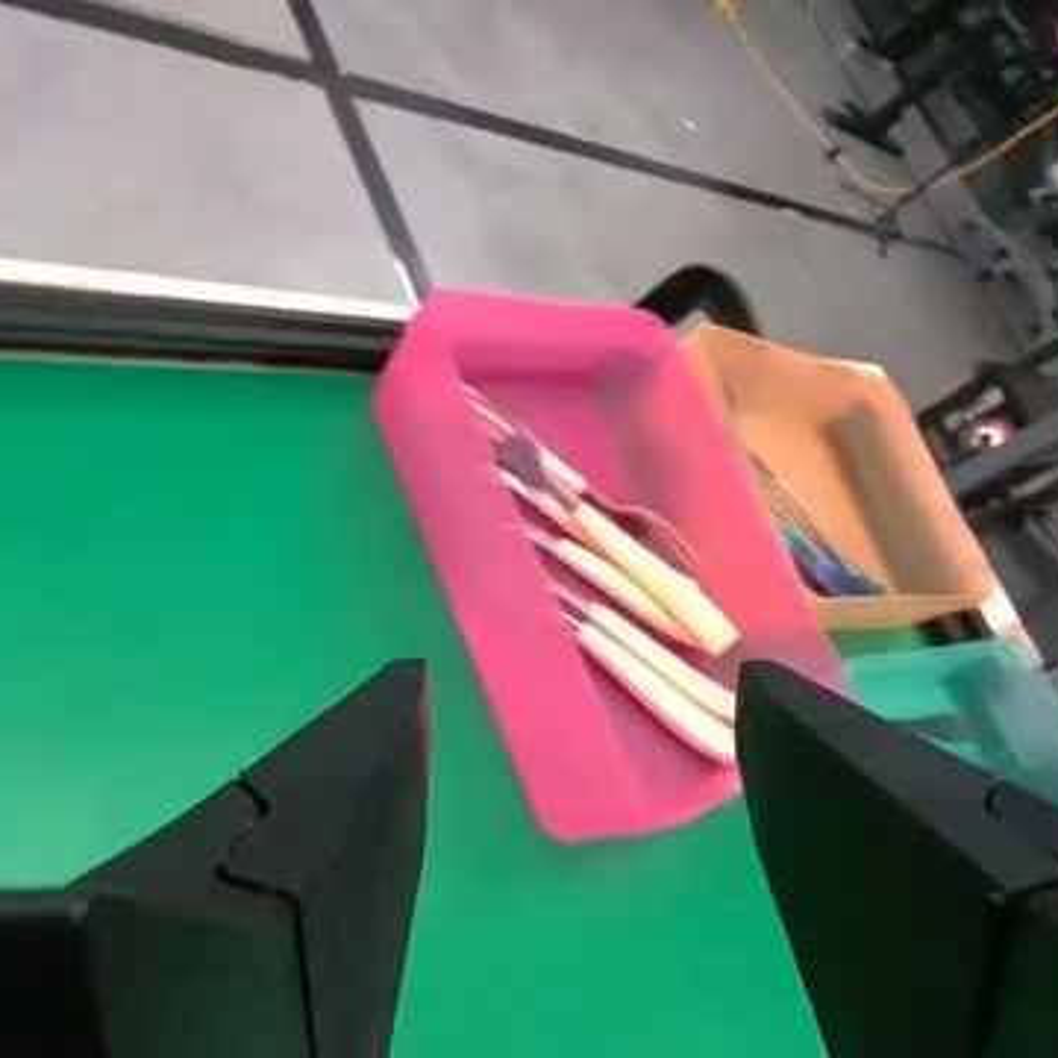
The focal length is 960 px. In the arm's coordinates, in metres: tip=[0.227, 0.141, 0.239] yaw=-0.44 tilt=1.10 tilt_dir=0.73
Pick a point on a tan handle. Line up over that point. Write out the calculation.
Tan handle: pixel (686, 721)
Where the gripper would land: (1, 999)
Gap right in the image ≈ 0.283 m
Gap up in the image ≈ 0.159 m
Image right, in the arm's axes = (cos(yaw), sin(yaw)) = (cos(-0.44), sin(-0.44)) = (0.905, -0.426)
Image up, in the arm's axes = (-sin(yaw), cos(yaw)) = (0.426, 0.905)
Move = gap right · image right + gap up · image up = 0.283 · (0.905, -0.426) + 0.159 · (0.426, 0.905) = (0.324, 0.023) m
Goal = tip + move = (0.227, 0.141) + (0.324, 0.023) = (0.551, 0.164) m
Length of the move = √(0.324² + 0.023²) = 0.325 m
Already lined up (within 0.02 m)? 0.325 ≥ 0.02, so no
